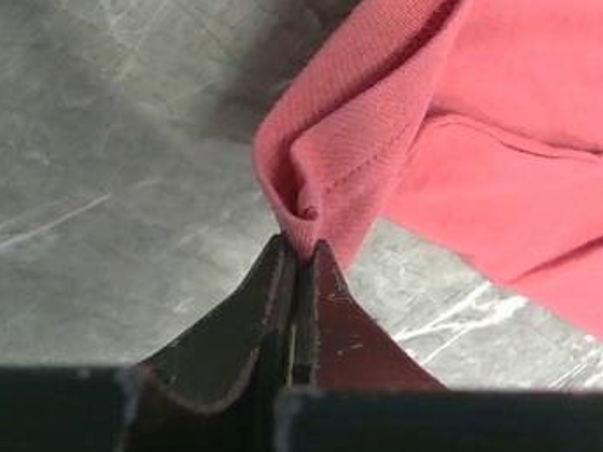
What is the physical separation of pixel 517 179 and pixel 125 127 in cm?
14.4

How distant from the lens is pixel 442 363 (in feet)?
1.00

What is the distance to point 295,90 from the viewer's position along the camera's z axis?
159 millimetres

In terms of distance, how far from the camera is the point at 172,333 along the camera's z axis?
0.700ft

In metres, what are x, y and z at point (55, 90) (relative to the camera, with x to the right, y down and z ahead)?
(-0.054, -0.030, 0.151)

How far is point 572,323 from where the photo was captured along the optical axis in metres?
0.35

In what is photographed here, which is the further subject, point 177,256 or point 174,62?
point 177,256

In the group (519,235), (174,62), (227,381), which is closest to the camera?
(227,381)

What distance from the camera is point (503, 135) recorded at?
226 mm

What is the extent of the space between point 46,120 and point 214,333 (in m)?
0.09

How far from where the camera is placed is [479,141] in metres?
0.22

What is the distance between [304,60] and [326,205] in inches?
1.56

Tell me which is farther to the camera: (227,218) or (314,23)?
(227,218)

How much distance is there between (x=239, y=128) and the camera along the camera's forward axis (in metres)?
0.18

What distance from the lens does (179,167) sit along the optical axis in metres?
0.18

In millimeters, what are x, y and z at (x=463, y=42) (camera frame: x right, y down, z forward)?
(48, -54, 196)

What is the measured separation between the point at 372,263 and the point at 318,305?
0.14 metres

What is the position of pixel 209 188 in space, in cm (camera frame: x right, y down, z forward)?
(-2.5, -1.0, 18.7)

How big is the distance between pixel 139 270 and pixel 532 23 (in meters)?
0.14

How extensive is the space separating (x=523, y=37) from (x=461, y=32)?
27mm

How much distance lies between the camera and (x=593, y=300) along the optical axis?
0.33m

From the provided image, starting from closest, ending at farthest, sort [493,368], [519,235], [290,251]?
[290,251] < [519,235] < [493,368]

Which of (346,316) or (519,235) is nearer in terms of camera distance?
(346,316)
